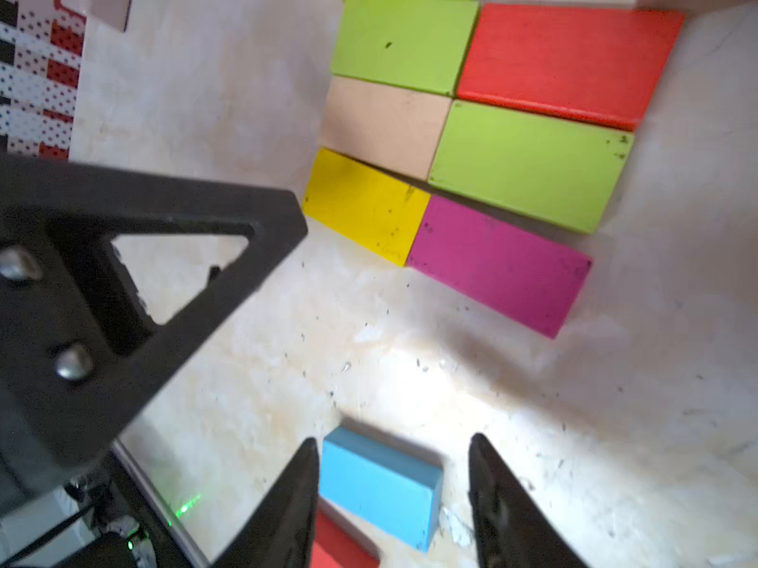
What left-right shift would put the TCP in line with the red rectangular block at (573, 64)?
right by 6 centimetres
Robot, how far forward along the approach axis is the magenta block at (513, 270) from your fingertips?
approximately 4 centimetres
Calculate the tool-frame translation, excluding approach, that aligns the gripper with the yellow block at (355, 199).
left by 2 centimetres, up by 5 centimetres
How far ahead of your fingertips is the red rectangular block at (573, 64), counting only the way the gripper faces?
approximately 6 centimetres
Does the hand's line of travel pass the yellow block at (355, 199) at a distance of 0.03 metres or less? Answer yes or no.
no
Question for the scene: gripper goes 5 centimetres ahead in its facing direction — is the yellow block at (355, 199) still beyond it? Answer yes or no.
yes
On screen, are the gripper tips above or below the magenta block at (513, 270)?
below
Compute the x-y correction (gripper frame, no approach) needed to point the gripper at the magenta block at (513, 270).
right by 4 centimetres, up by 4 centimetres
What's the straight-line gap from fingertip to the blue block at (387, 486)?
approximately 6 centimetres
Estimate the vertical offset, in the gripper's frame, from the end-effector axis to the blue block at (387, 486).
down by 5 centimetres
